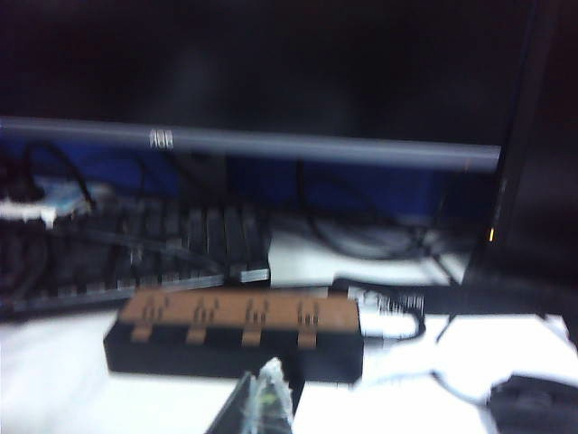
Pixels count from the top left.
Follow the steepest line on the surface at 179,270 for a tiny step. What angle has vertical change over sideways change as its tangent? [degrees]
26
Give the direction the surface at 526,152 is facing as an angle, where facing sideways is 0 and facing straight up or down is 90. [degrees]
5
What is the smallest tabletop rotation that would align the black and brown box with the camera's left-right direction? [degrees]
4
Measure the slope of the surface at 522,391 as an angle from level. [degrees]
20
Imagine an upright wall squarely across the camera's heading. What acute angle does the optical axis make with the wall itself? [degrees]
64
